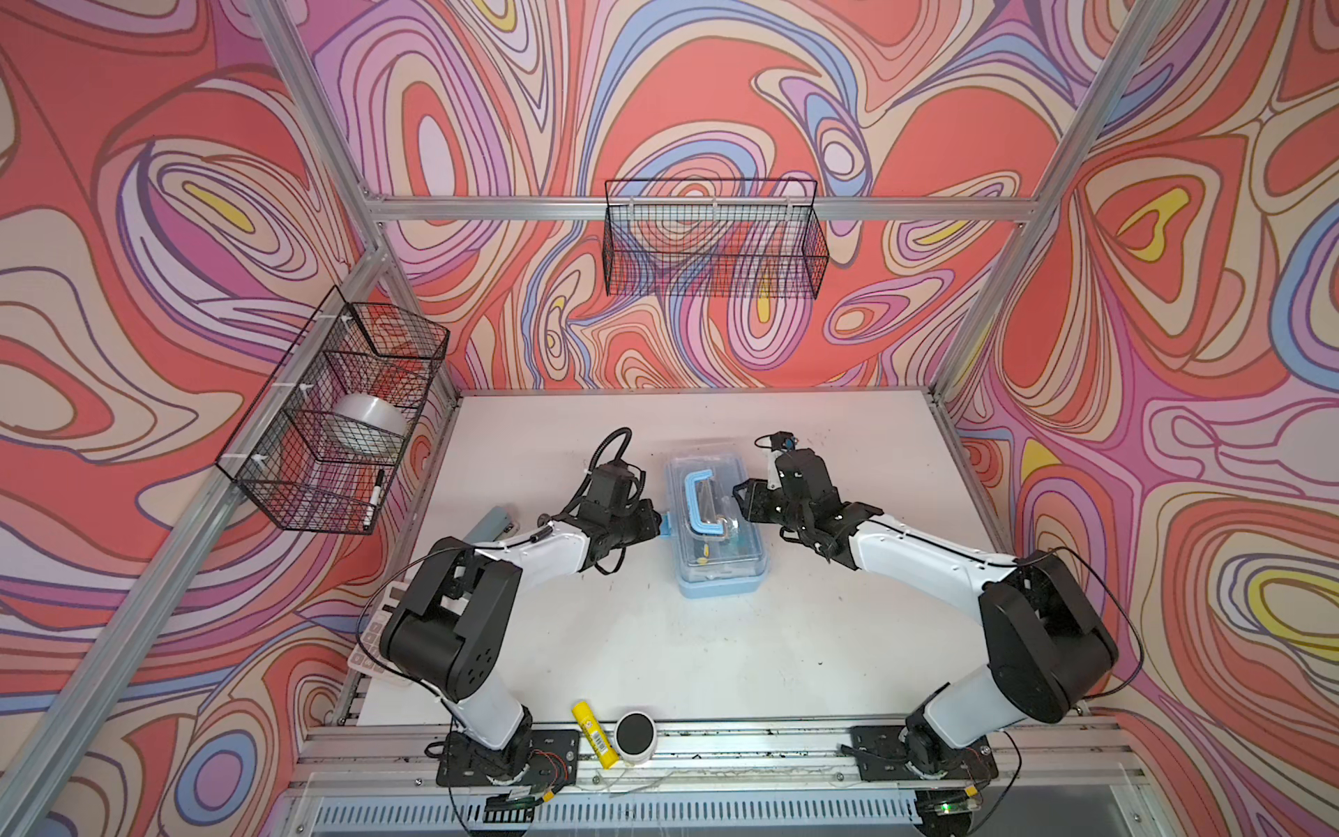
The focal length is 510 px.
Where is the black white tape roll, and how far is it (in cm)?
(636, 736), 72.1 cm
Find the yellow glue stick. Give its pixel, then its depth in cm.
(582, 710), 77.2 cm
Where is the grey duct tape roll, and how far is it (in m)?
(377, 411), 0.751 m
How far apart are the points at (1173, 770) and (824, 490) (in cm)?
60.3
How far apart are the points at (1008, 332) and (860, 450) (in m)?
0.375
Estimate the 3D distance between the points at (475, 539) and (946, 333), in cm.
109.3
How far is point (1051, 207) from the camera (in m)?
0.909
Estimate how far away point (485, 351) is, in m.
1.182
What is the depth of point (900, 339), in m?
1.183
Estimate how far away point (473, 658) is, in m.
0.464
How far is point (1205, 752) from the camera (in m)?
0.649
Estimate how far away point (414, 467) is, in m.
1.109
